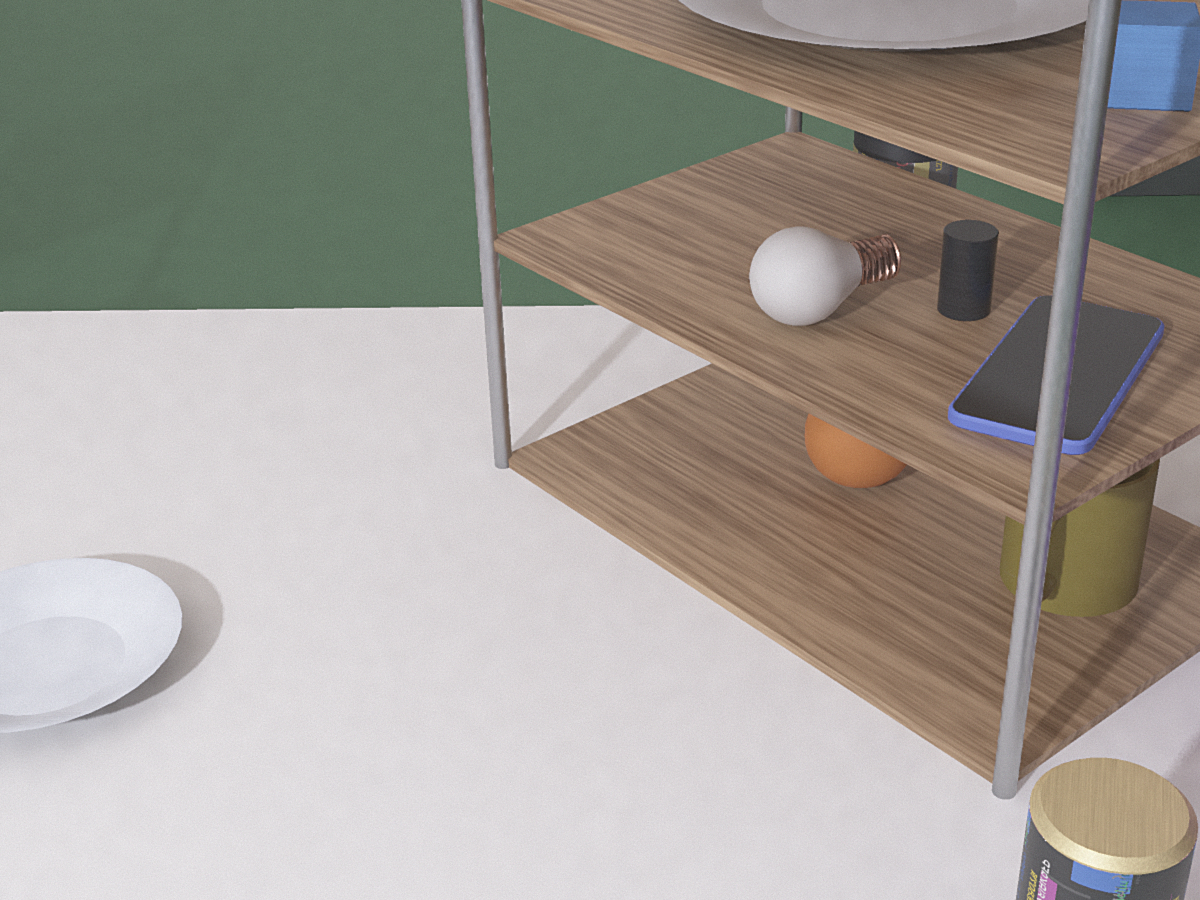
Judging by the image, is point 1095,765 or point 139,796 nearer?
point 1095,765

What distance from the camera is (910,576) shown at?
1.019 metres

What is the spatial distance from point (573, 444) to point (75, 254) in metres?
2.637

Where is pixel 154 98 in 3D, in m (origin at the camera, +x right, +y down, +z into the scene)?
(-1.141, -0.900, 4.340)

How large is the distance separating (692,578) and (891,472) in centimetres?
15.4

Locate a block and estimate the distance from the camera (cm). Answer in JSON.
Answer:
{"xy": [1156, 56], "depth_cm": 76.2}

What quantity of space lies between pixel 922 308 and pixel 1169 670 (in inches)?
9.62

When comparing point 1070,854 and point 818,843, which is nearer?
point 1070,854

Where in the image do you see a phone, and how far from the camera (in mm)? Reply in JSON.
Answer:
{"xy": [1094, 380], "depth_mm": 873}

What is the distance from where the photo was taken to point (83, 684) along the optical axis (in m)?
0.958

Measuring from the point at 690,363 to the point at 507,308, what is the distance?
173 mm

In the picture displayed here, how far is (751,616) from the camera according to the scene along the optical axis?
0.990 meters

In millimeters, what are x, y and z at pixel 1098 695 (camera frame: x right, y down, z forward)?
(271, 133, 921)

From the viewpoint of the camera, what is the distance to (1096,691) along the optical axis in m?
0.923

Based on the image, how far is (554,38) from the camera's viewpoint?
15.301 feet

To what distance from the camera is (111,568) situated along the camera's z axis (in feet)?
3.368

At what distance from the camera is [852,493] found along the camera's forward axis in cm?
109.8

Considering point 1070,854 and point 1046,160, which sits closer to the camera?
point 1070,854

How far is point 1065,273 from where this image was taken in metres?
0.711
